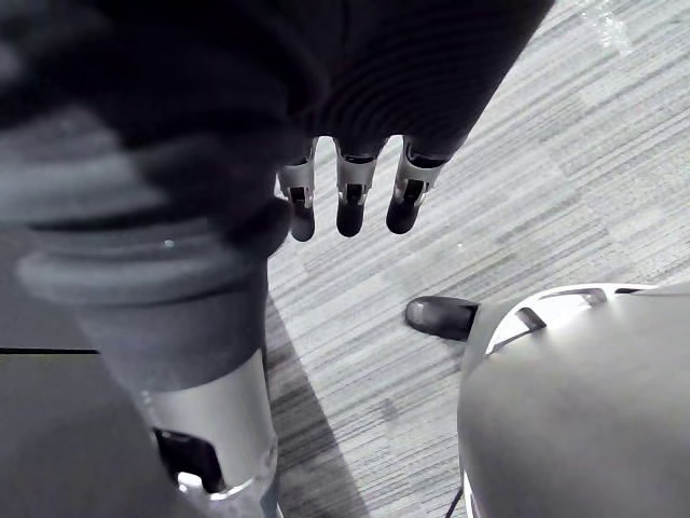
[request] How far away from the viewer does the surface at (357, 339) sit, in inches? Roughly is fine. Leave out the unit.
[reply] 23
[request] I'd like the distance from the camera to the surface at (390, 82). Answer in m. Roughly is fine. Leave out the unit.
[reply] 0.07
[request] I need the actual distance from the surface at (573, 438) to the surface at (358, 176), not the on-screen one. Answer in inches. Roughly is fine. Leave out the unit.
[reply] 5
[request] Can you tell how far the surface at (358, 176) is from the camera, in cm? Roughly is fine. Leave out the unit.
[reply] 15
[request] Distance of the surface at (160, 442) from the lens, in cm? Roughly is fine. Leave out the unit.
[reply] 6
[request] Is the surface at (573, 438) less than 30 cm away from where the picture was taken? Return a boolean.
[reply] true
